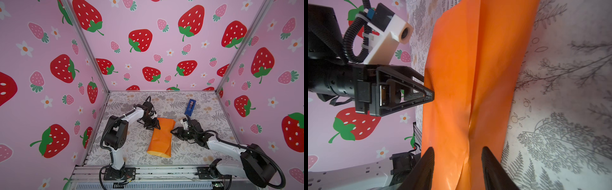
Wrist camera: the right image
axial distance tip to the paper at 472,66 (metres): 0.04
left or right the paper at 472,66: right
